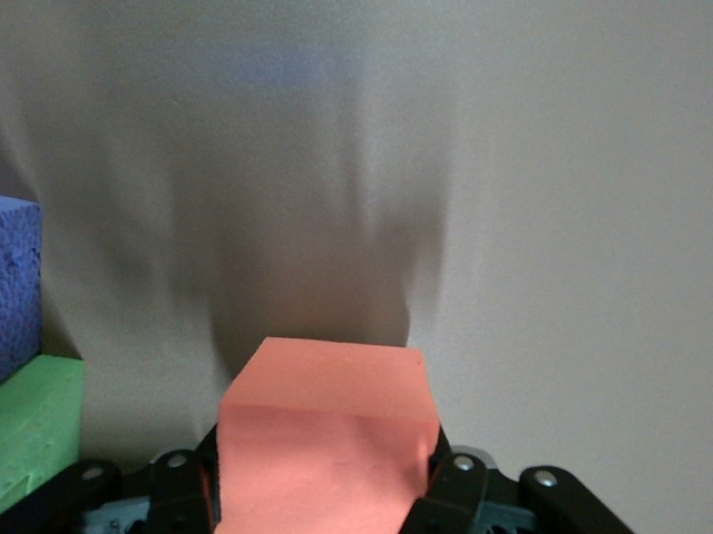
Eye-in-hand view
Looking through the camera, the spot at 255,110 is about 14.7 centimeters away.
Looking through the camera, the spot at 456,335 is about 18.5 centimeters away.
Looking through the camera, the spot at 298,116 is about 14.9 centimeters away.
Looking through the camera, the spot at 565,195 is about 17.1 centimeters away.
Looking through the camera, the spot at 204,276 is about 16.4 centimeters away.
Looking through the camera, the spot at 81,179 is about 14.8 centimeters away.
